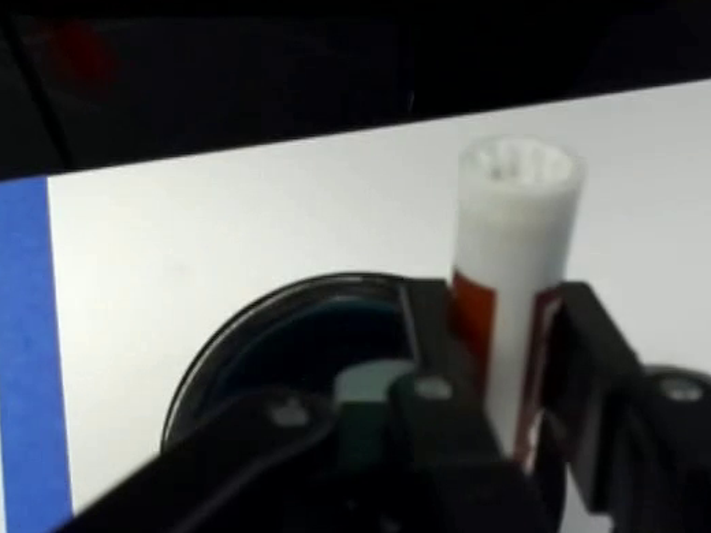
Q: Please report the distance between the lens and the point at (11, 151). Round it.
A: 46 inches
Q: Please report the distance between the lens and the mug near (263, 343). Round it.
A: 11 inches
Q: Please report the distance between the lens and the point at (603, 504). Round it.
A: 6 inches
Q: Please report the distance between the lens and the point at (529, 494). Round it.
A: 4 inches
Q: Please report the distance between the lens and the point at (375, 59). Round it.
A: 45 inches
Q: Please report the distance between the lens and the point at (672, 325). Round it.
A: 14 inches
